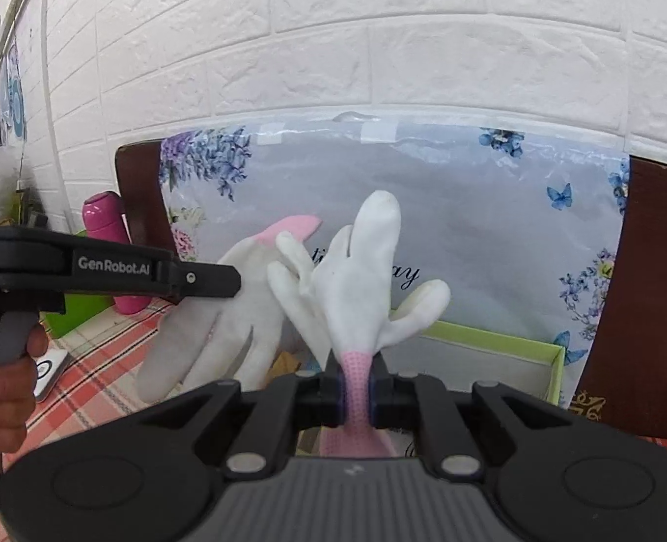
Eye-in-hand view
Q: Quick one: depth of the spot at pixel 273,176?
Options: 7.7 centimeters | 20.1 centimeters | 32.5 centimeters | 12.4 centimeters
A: 32.5 centimeters
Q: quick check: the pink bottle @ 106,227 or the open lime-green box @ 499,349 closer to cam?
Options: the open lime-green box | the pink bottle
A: the open lime-green box
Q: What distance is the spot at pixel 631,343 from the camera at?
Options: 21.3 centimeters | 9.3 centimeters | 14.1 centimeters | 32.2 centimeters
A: 21.3 centimeters
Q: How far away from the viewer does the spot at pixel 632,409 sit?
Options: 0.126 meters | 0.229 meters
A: 0.229 meters
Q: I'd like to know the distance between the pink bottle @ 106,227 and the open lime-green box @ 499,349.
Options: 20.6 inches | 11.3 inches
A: 20.6 inches
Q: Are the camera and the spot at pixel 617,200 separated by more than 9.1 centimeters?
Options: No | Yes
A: Yes
